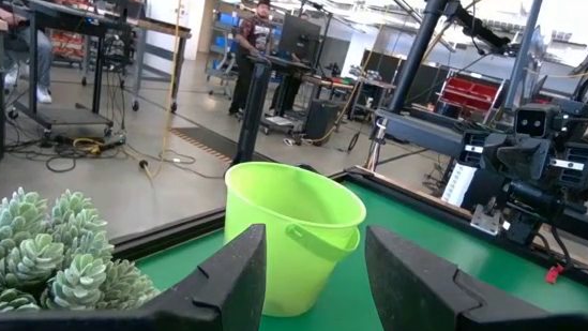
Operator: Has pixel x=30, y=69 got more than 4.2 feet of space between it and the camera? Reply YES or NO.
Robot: YES
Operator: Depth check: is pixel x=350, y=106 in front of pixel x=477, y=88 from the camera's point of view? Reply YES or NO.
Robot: NO
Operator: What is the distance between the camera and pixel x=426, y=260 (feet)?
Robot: Close to 0.3 feet.
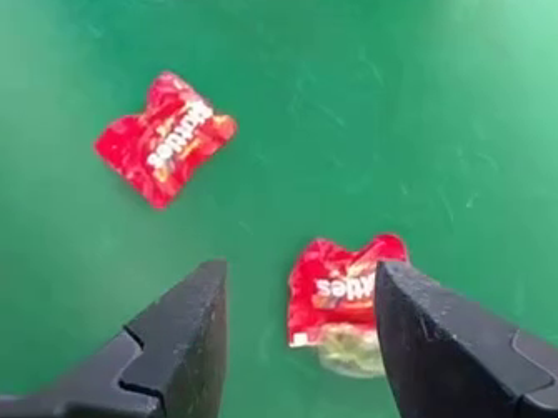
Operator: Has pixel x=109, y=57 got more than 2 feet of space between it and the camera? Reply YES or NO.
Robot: NO
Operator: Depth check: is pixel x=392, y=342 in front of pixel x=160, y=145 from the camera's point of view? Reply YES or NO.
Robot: YES
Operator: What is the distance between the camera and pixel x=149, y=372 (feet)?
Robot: Close to 0.2 feet.
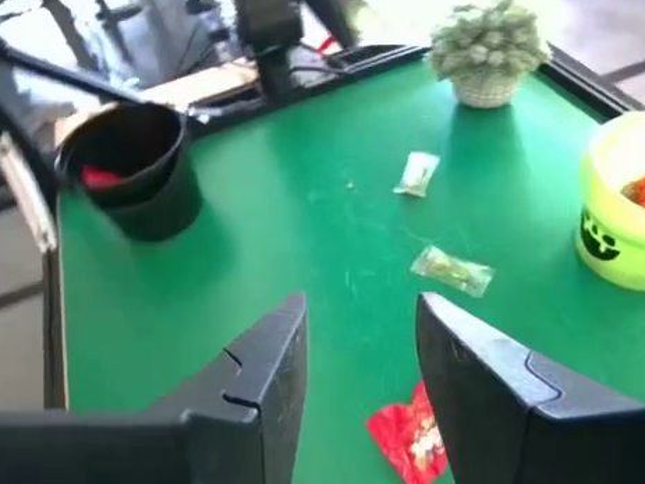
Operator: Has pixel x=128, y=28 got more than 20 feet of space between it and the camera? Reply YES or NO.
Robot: NO
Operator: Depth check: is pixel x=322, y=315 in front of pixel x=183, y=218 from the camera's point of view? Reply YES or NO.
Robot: YES
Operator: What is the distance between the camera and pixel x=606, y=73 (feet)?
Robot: Close to 6.5 feet.
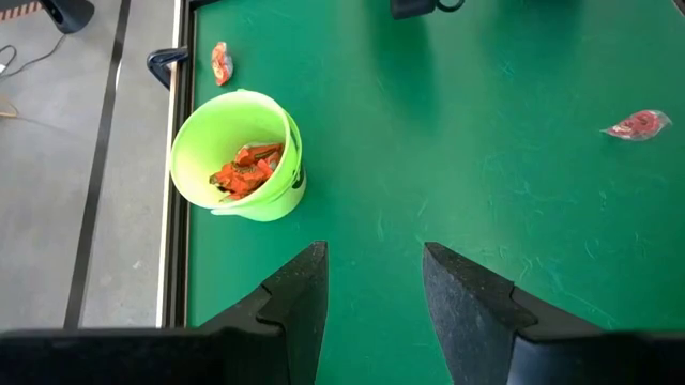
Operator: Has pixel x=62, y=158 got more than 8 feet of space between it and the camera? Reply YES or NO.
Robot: NO
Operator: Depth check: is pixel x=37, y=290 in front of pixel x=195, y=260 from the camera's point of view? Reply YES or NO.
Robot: NO
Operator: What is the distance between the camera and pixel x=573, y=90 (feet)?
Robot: Close to 1.5 feet.
